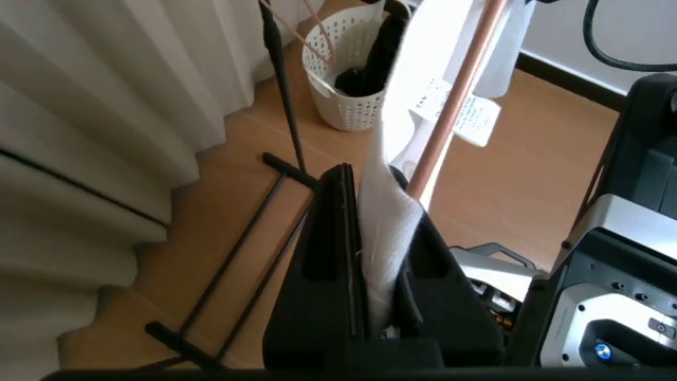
The surface at x=456, y=145 is at a depth of 1.44 metres.
Measured from the camera, the closer of the surface at x=463, y=215 and the surface at x=586, y=218 is the surface at x=586, y=218.
The distance between the lens and the surface at x=171, y=351 is 1.20 metres.
Looking through the camera, the surface at x=597, y=80 is about 1.43 metres away.
